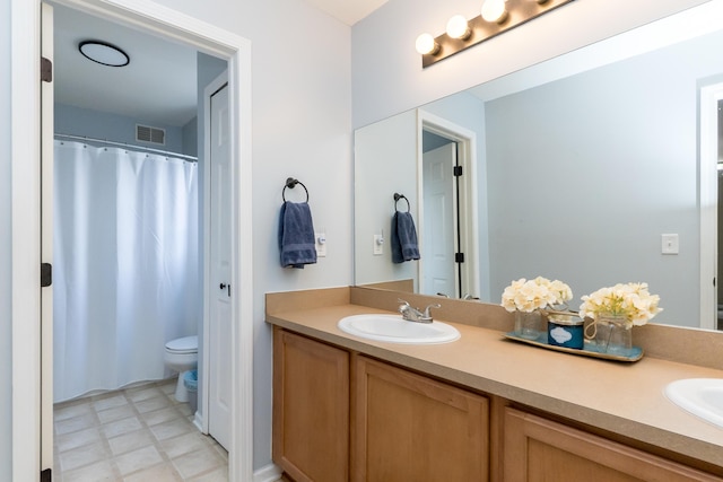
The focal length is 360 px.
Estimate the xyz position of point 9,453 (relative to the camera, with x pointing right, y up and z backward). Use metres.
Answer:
(-1.18, -0.71, -1.20)

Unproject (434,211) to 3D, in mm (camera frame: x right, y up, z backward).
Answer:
(364, 147, -1791)

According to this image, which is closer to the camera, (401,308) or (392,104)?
(401,308)

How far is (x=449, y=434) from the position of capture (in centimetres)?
102

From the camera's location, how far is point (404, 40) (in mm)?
1834

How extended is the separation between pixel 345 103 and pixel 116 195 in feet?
6.72

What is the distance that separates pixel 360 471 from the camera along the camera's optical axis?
1.30 metres

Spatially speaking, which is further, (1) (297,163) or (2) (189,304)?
(2) (189,304)

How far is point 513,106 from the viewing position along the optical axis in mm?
1491

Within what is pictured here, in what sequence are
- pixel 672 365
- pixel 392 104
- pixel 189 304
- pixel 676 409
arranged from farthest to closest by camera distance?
pixel 189 304, pixel 392 104, pixel 672 365, pixel 676 409

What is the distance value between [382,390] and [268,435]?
2.85 feet

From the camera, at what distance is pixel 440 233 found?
5.81 feet

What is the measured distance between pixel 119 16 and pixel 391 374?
1.68 m

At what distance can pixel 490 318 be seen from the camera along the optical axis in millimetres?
1476

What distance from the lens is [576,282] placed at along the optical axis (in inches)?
50.9

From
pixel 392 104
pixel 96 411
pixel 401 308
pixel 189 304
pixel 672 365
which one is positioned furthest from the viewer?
pixel 189 304

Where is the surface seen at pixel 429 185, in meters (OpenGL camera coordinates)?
(0.35, 0.28, -1.82)

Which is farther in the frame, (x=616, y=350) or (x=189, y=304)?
(x=189, y=304)

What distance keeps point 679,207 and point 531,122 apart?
59 centimetres

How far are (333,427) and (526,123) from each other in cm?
145

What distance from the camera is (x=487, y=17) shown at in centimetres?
143

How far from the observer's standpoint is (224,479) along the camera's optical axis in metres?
1.78

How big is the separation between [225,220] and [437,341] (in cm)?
142
